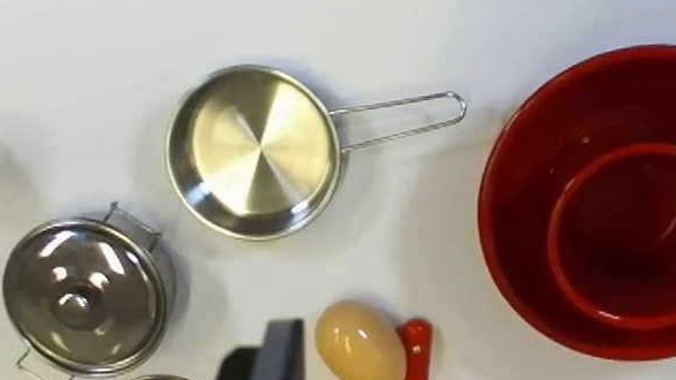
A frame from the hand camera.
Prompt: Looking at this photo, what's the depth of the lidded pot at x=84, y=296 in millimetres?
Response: approximately 494mm

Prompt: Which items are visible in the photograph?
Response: Pan, lidded pot, red bowl, egg, red object

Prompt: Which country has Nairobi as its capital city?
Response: Kenya

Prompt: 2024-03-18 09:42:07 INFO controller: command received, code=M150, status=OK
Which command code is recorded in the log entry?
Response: M150

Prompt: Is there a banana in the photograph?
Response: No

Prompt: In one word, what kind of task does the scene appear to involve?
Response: Cooking

